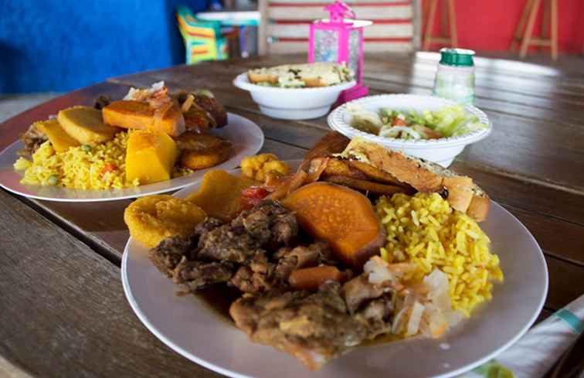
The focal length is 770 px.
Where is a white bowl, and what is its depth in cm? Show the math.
Pixel: (408, 145)
Edge pixels: (331, 113), (483, 137)
Apparent size = √((483 − 331)² + (137 − 113)²) = 154 px
Actual size ≈ 14.6 cm
Distance = focal length × actual size / apparent size = 770 × 14.6 / 154 = 73.0 cm
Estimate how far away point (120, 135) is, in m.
0.748
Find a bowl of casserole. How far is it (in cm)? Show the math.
Pixel: (297, 89)
Edge pixels: (233, 84), (354, 84)
Apparent size = 354 − 233 = 121 px
Actual size ≈ 13.9 cm
Distance = focal length × actual size / apparent size = 770 × 13.9 / 121 = 88.5 cm
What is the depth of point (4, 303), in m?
0.554
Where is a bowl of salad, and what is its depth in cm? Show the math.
Pixel: (412, 124)
Edge pixels: (329, 114), (490, 133)
Apparent size = √((490 − 329)² + (133 − 114)²) = 162 px
Actual size ≈ 16.1 cm
Distance = focal length × actual size / apparent size = 770 × 16.1 / 162 = 76.5 cm
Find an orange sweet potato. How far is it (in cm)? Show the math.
Pixel: (338, 219)
Edge pixels: (295, 190), (378, 249)
Apparent size = √((378 − 295)² + (249 − 190)²) = 102 px
Actual size ≈ 7.5 cm
Distance = focal length × actual size / apparent size = 770 × 7.5 / 102 = 56.6 cm
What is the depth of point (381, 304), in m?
0.508
